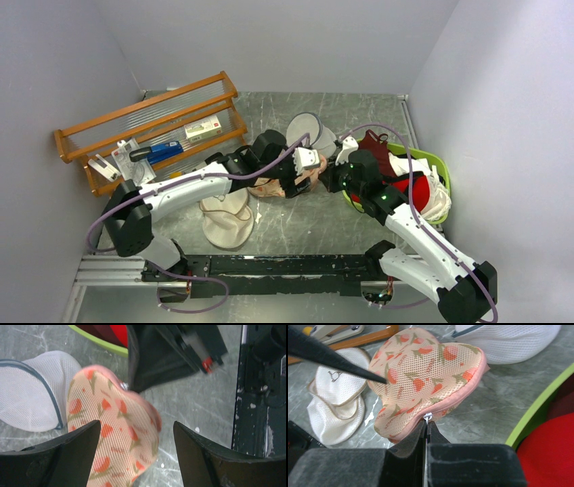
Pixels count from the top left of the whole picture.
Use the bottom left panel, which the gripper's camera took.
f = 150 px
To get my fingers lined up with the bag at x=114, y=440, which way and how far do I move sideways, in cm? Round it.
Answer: left: 3 cm
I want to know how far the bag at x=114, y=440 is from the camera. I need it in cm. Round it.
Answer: about 19 cm
